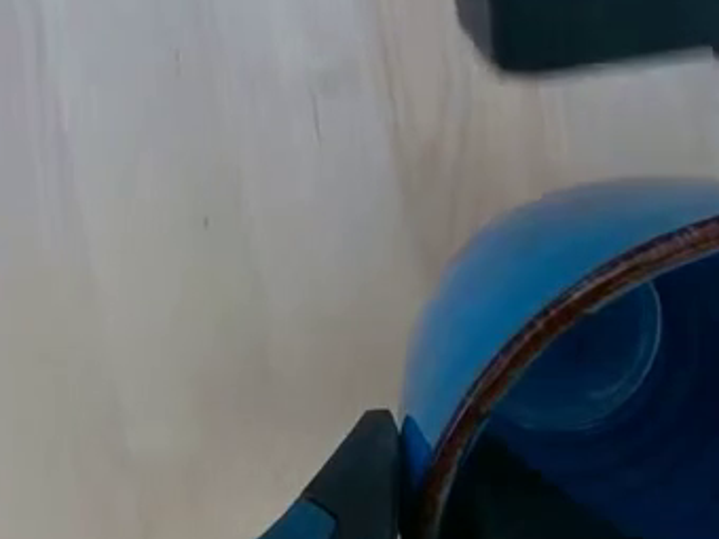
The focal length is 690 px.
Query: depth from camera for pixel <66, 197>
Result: 8.1 inches.
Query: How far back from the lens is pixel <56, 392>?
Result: 7.9 inches.
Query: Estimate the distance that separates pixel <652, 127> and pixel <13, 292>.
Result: 7.9 inches.
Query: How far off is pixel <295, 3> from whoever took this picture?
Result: 8.4 inches.
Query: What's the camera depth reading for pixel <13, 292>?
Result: 8.0 inches.
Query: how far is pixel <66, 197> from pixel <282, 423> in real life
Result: 3.7 inches.
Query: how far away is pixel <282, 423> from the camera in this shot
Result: 8.0 inches.
